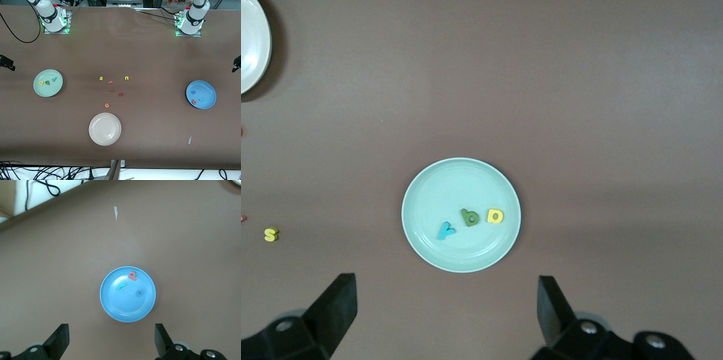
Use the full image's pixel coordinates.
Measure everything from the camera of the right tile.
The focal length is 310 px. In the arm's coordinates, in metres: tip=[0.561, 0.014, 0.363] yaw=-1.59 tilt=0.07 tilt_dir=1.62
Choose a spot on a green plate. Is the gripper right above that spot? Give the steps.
Green plate: at (452, 186)
Spot straight below the gripper: (476, 180)
Offset right in the picture: about -0.041 m
Offset up in the picture: about -0.012 m
Picture right, in the arm's axes = (cos(yaw), sin(yaw)) = (cos(-1.59), sin(-1.59)) = (-0.019, -1.000)
Picture up, in the arm's axes = (-sin(yaw), cos(yaw)) = (1.000, -0.019)
Move = offset right * picture right + offset up * picture up = -0.041 * (-0.019, -1.000) + (-0.012) * (1.000, -0.019) = (-0.011, 0.041) m
Goal = tip + move = (0.561, 0.014) + (-0.011, 0.041) = (0.550, 0.055) m
Distance to move = sqrt((-0.011)^2 + 0.041^2) = 0.042 m
Lined up (within 0.02 m)? 0.042 >= 0.02, so no
